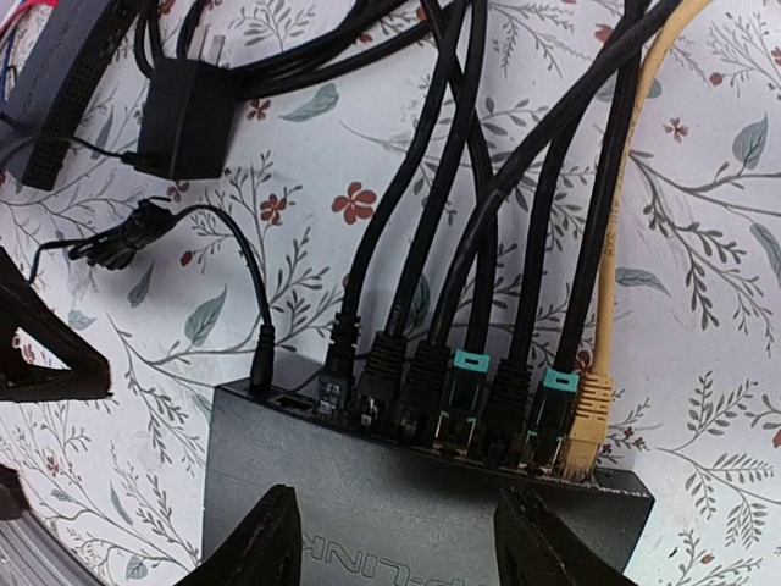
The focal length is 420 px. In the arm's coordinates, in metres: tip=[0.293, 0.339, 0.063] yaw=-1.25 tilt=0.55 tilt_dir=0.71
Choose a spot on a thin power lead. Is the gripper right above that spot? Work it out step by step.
Thin power lead: at (259, 364)
Going straight down, the gripper lands at: (419, 463)
Error right in the picture ~ -0.059 m
Error up in the picture ~ 0.030 m
Picture right, in the arm's axes = (cos(yaw), sin(yaw)) = (cos(-1.25), sin(-1.25)) = (0.315, -0.949)
Picture up, in the arm's axes = (-sin(yaw), cos(yaw)) = (0.949, 0.315)
Move = error right * picture right + error up * picture up = -0.059 * (0.315, -0.949) + 0.030 * (0.949, 0.315) = (0.010, 0.065) m
Target = tip + move = (0.293, 0.339) + (0.010, 0.065) = (0.303, 0.404) m
Length of the move = sqrt(0.010**2 + 0.065**2) = 0.066 m
Lined up (within 0.02 m)? 0.066 >= 0.02, so no
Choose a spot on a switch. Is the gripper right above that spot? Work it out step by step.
Switch: at (415, 514)
Going straight down, the gripper lands at: (419, 463)
Error right in the picture ~ -0.002 m
Error up in the picture ~ -0.019 m
Picture right, in the arm's axes = (cos(yaw), sin(yaw)) = (cos(-1.25), sin(-1.25)) = (0.315, -0.949)
Picture up, in the arm's axes = (-sin(yaw), cos(yaw)) = (0.949, 0.315)
Move = error right * picture right + error up * picture up = -0.002 * (0.315, -0.949) + (-0.019) * (0.949, 0.315) = (-0.019, -0.004) m
Target = tip + move = (0.293, 0.339) + (-0.019, -0.004) = (0.274, 0.335) m
Length of the move = sqrt((-0.019)**2 + (-0.004)**2) = 0.019 m
Lined up (within 0.02 m)? 0.019 < 0.02, so yes
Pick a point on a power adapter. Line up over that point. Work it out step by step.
Power adapter: at (184, 116)
Going straight down, the gripper lands at: (419, 463)
Error right in the picture ~ -0.085 m
Error up in the picture ~ 0.124 m
Picture right, in the arm's axes = (cos(yaw), sin(yaw)) = (cos(-1.25), sin(-1.25)) = (0.315, -0.949)
Picture up, in the arm's axes = (-sin(yaw), cos(yaw)) = (0.949, 0.315)
Move = error right * picture right + error up * picture up = -0.085 * (0.315, -0.949) + 0.124 * (0.949, 0.315) = (0.091, 0.120) m
Target = tip + move = (0.293, 0.339) + (0.091, 0.120) = (0.384, 0.459) m
Length of the move = sqrt(0.091**2 + 0.120**2) = 0.151 m
Lined up already (within 0.02 m)? 0.151 >= 0.02, so no
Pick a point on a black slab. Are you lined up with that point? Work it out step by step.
Black slab: at (61, 62)
Going straight down, the gripper lands at: (419, 463)
Error right in the picture ~ -0.225 m
Error up in the picture ~ 0.213 m
Picture right, in the arm's axes = (cos(yaw), sin(yaw)) = (cos(-1.25), sin(-1.25)) = (0.315, -0.949)
Picture up, in the arm's axes = (-sin(yaw), cos(yaw)) = (0.949, 0.315)
Move = error right * picture right + error up * picture up = -0.225 * (0.315, -0.949) + 0.213 * (0.949, 0.315) = (0.131, 0.281) m
Target = tip + move = (0.293, 0.339) + (0.131, 0.281) = (0.424, 0.620) m
Length of the move = sqrt(0.131**2 + 0.281**2) = 0.310 m
Lined up (within 0.02 m)? 0.310 >= 0.02, so no
